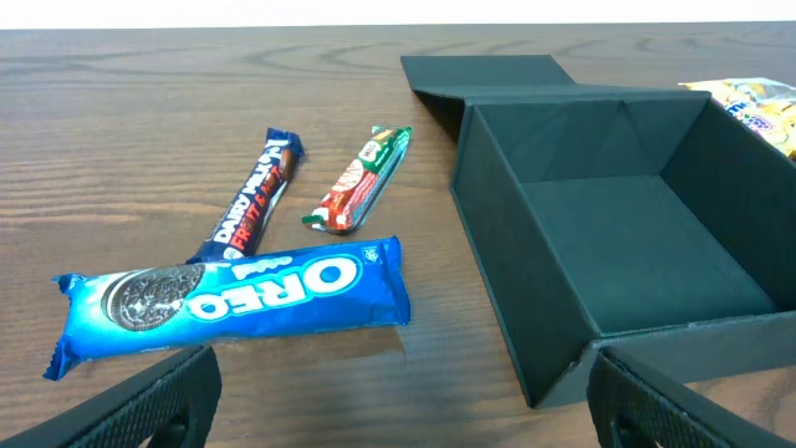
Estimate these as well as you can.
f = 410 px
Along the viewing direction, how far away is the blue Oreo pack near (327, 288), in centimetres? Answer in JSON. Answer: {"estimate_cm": 22.1}
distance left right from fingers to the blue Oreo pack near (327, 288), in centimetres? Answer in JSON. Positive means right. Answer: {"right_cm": -4.0}
